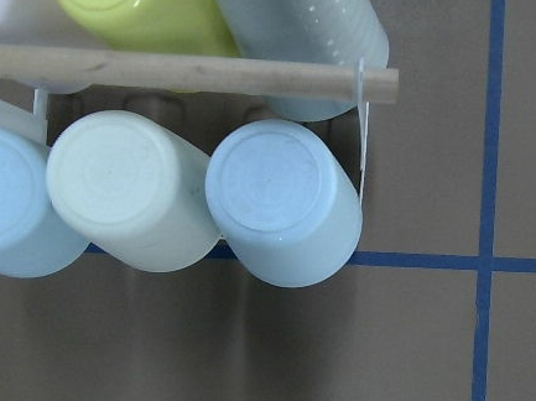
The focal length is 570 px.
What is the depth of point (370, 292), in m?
0.398
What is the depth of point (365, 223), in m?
0.399
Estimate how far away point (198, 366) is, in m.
0.400
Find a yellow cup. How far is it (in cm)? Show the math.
Location: (141, 6)
Edges: (64, 9), (218, 9)
Size in pixels = 218 - 64 = 154 px
Real size ~ 6.6 cm
Distance from the camera = focal length * real size / size in pixels = 570 * 6.6 / 154 = 24.4 cm
